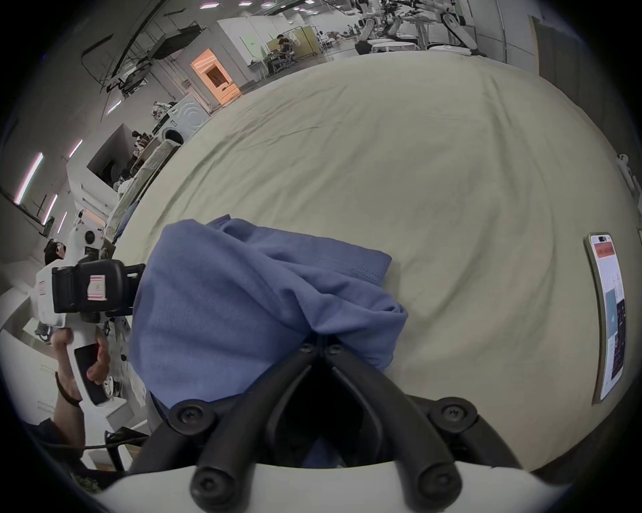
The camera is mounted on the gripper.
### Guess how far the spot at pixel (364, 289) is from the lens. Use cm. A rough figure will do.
around 9 centimetres

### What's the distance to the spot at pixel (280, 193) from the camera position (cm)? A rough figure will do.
around 18 centimetres

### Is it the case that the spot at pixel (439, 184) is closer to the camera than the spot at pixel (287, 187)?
yep

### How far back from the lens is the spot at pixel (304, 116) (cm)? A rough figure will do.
around 25 centimetres

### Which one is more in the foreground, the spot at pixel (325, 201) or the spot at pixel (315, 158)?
the spot at pixel (325, 201)

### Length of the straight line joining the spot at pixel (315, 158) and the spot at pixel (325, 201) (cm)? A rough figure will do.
around 7 centimetres

